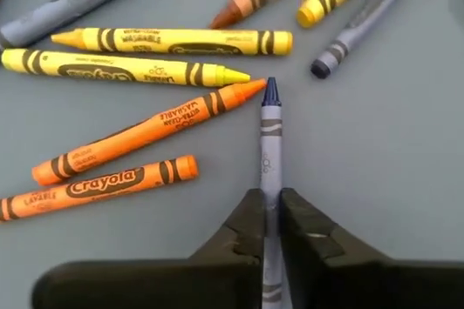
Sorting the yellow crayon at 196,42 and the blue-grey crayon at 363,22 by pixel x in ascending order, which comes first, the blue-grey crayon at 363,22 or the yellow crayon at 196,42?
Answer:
The yellow crayon
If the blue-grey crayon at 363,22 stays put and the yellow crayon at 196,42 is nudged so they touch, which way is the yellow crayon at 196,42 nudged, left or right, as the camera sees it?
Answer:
Right
